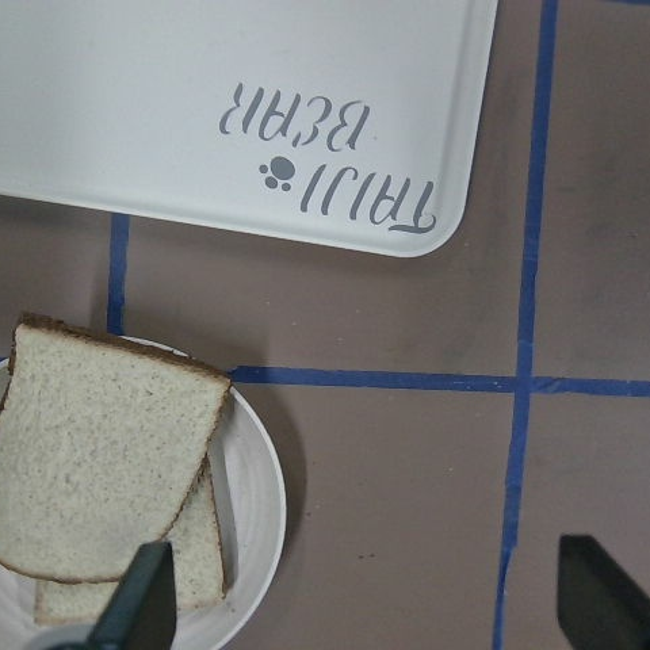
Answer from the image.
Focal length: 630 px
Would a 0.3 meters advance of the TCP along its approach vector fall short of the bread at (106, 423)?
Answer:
No.
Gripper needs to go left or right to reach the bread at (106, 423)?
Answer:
Left.
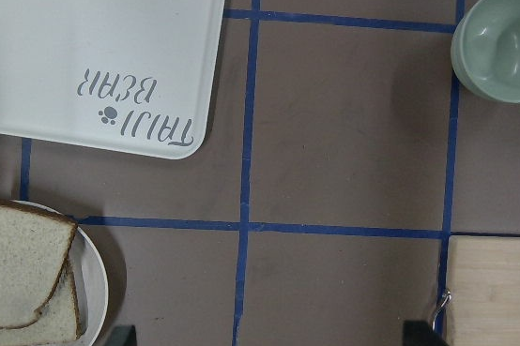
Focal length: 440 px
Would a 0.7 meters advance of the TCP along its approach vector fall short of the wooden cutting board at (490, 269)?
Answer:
No.
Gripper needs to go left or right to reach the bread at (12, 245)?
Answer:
Left.
